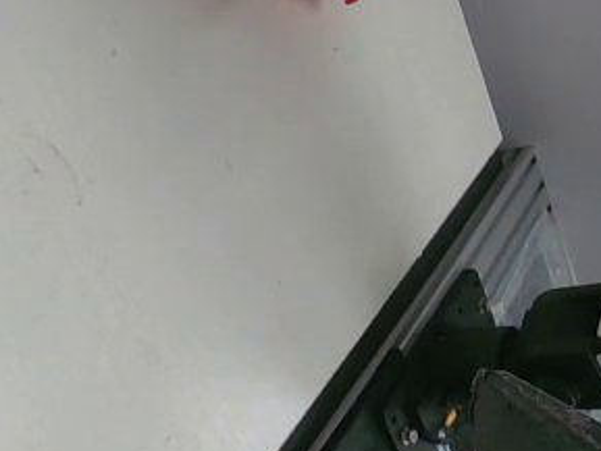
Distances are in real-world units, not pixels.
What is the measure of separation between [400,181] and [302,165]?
127mm

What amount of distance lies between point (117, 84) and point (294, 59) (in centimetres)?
16.5

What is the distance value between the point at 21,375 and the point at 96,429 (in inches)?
2.07

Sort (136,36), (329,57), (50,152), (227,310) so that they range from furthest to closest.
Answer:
1. (329,57)
2. (227,310)
3. (136,36)
4. (50,152)

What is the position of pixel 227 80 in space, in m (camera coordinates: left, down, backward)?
(0.045, -0.089, -0.508)

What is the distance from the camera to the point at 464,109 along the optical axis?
0.77 metres

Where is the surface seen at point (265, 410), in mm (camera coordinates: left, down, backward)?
(22, 115, -502)

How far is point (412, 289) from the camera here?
0.67 m

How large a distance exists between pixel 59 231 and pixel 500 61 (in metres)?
0.58

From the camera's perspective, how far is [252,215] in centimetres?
51.2

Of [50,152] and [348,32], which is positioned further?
[348,32]

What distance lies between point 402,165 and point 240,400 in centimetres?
26.5

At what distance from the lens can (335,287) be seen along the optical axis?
1.895ft

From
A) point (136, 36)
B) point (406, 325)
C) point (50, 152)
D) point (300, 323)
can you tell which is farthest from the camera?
point (406, 325)

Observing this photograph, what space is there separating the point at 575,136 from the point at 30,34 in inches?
24.24

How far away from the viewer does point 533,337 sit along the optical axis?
0.59 meters

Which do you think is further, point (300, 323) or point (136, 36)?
point (300, 323)

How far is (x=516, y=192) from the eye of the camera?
0.84 meters

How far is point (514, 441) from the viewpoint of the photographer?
0.13m

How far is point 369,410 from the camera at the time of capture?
0.59 metres

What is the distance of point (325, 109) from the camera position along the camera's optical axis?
1.930 ft

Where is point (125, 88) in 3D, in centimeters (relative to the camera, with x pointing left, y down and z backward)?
(9.4, -7.3, -44.0)

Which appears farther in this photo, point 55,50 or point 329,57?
point 329,57
